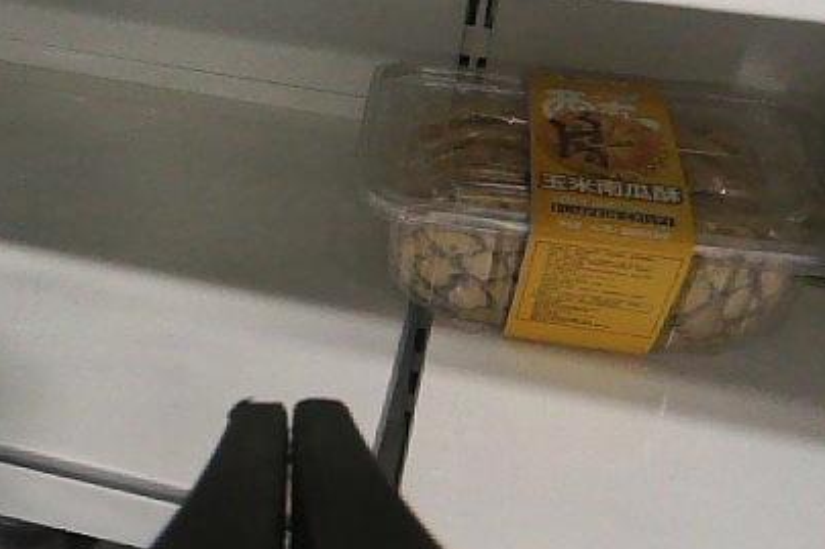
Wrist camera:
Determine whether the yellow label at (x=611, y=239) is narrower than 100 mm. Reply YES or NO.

YES

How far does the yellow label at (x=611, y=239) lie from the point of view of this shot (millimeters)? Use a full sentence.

The distance from the camera to the yellow label at (x=611, y=239) comes out to 462 mm.

